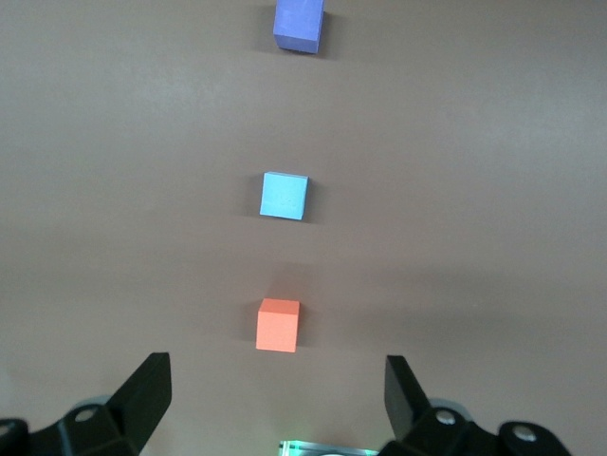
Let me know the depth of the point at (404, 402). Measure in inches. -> 4.6 in
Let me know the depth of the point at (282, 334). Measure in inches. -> 22.2 in
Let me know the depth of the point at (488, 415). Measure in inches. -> 25.4 in
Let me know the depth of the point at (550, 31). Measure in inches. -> 20.9 in
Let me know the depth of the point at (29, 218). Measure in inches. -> 23.7 in
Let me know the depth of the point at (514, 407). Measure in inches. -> 25.2 in
